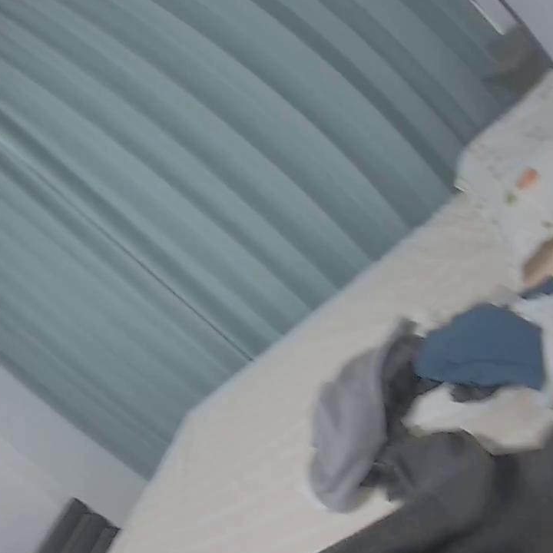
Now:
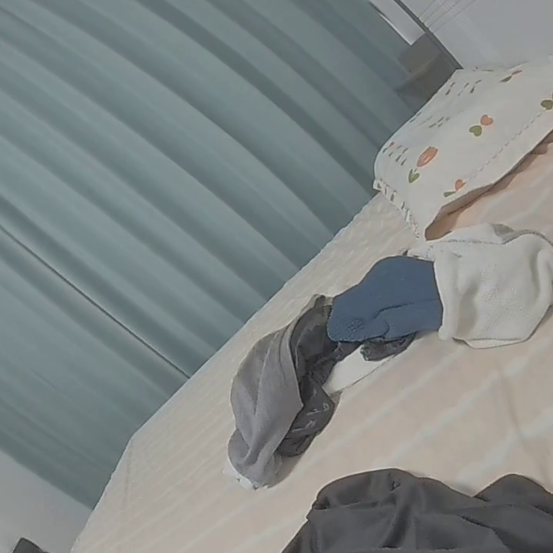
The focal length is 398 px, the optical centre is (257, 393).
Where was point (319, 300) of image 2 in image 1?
[406, 326]
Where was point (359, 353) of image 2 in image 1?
[445, 392]
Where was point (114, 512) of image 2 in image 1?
[173, 494]
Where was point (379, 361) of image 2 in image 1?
[465, 404]
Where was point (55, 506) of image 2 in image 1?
[107, 469]
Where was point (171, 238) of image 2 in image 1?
[239, 217]
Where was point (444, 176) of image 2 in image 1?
[544, 204]
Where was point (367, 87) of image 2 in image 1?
[453, 72]
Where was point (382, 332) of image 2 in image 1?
[472, 377]
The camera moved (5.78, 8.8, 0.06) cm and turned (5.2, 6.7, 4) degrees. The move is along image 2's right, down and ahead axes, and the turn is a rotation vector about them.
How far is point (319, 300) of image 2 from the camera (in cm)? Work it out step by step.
Match in image 1: (406, 326)
Lens distortion: too large to triangulate
Estimated depth ≈ 64.3 cm
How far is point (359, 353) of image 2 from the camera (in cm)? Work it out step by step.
Match in image 1: (445, 392)
Lens distortion: too large to triangulate
Estimated depth ≈ 55.8 cm
